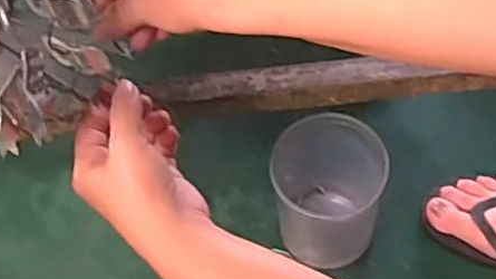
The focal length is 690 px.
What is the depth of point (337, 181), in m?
0.620
